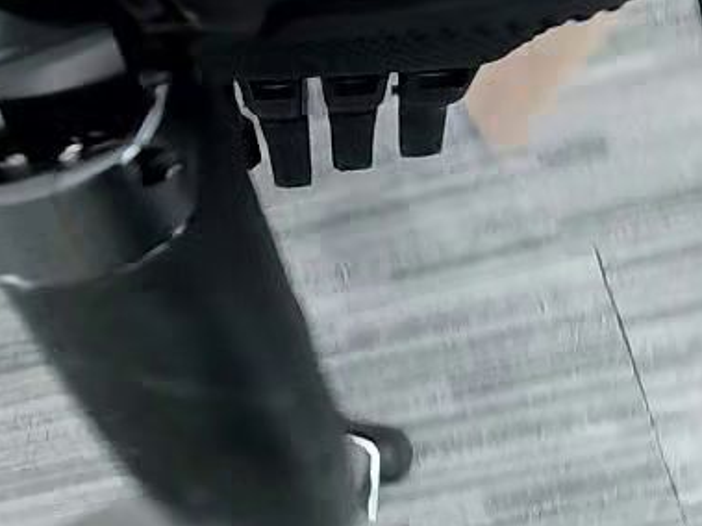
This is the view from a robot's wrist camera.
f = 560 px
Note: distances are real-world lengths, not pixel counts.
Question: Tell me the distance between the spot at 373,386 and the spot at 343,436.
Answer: ~435 mm.

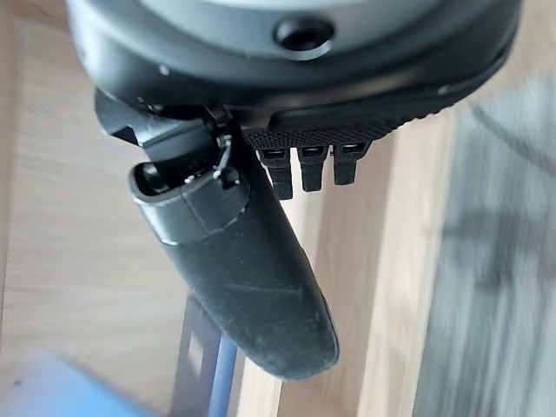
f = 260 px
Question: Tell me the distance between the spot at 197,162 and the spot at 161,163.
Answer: ~9 mm.

